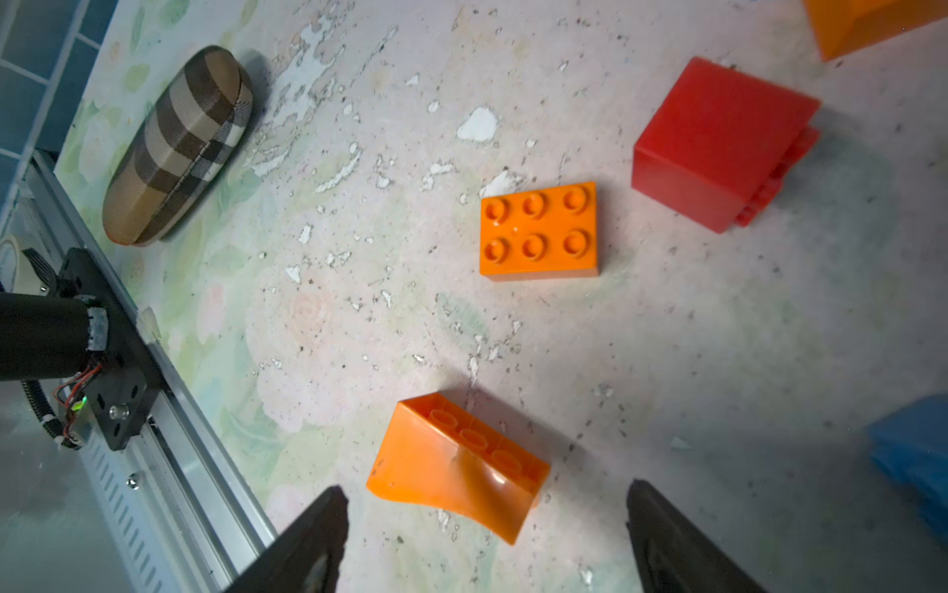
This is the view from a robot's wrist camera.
Please give the horizontal and the vertical move that line up the jaws with the red rectangular plastic brick near (x=726, y=137). Answer in a sentence.
=> Aligning the claw with the red rectangular plastic brick near (x=726, y=137) in the gripper frame takes 75 millimeters right and 86 millimeters up.
For alignment with the orange plastic brick near (x=449, y=464), is a left correction of the hand required? (yes/no)
=> Yes
Report the depth value at the orange plastic brick near (x=449, y=464). Answer in a sentence.
=> The orange plastic brick near (x=449, y=464) has a depth from the camera of 128 millimeters.
